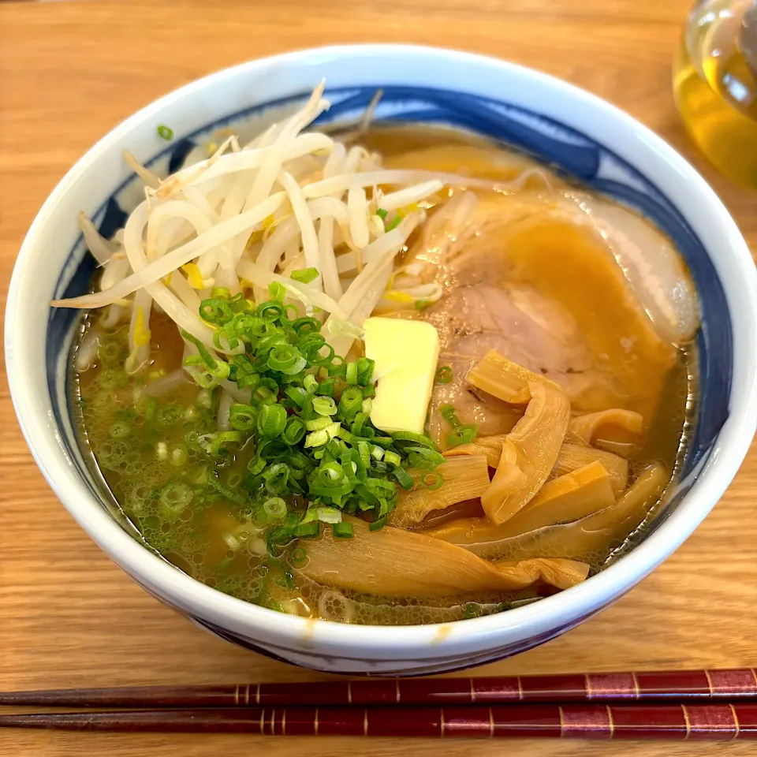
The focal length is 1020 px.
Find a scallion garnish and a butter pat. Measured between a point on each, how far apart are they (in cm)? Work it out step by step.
Scallion garnish: pixel (298, 423), depth ≈ 25.5 cm
Butter pat: pixel (401, 371), depth ≈ 27.0 cm
Offset in the image plane ≈ 2.9 cm
Depth offset = 27.0 − 25.5 = 1.5 cm
Total distance = √(offset in the image plane² + depth offset²) = √(2.9² + 1.5²) = 3.3 cm
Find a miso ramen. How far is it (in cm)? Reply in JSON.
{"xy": [385, 371], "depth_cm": 27.0}
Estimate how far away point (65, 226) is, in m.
0.271
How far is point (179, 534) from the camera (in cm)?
26.2
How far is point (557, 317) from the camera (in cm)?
30.1
